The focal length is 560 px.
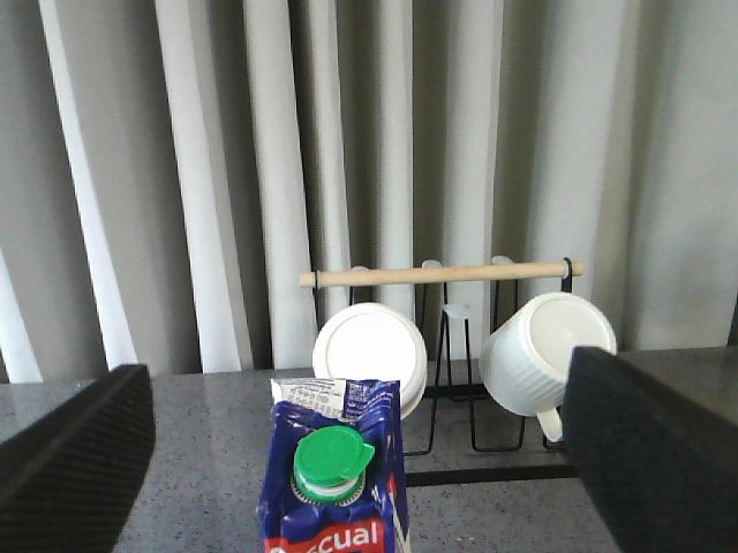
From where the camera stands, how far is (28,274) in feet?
2.020

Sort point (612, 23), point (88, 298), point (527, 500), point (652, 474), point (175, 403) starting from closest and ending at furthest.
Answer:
point (652, 474), point (527, 500), point (612, 23), point (175, 403), point (88, 298)

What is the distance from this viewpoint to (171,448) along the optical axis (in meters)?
0.535

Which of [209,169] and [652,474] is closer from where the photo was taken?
[652,474]

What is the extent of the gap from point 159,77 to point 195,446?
37.3 cm

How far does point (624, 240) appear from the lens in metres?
0.685

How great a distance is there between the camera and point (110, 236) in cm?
59.2

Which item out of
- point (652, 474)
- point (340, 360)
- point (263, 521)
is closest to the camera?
point (652, 474)

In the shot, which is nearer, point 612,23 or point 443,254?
point 612,23

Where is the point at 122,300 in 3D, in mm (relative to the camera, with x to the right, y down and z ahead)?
(-267, 53, 615)

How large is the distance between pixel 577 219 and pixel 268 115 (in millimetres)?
349

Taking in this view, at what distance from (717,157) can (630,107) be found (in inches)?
4.28

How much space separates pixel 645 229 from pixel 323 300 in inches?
15.38

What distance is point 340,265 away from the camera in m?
0.585

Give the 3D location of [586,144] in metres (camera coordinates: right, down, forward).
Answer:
(0.226, -0.111, 0.594)

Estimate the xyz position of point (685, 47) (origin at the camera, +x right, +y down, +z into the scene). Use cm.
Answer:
(33.0, -21.3, 59.5)

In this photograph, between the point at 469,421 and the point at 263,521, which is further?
the point at 469,421

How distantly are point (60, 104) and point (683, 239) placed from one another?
2.246ft

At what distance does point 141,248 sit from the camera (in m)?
0.616

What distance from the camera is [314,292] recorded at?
0.622 metres

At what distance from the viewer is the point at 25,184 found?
595mm

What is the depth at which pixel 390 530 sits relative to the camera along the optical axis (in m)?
0.234

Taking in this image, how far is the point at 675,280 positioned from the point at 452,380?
0.305 metres
